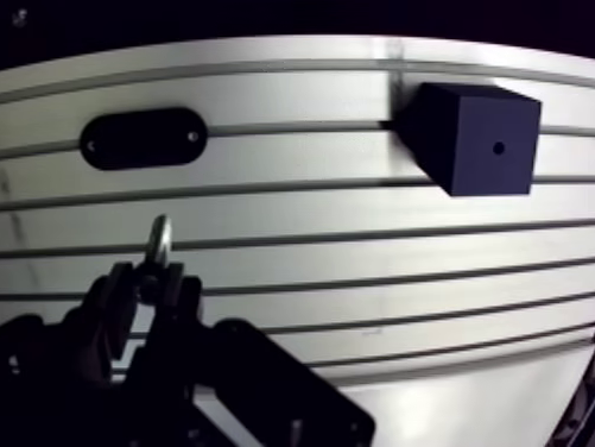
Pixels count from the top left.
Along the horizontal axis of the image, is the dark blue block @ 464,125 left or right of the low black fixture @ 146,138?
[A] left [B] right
[B] right
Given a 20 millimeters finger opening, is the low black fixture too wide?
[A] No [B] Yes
[B] Yes
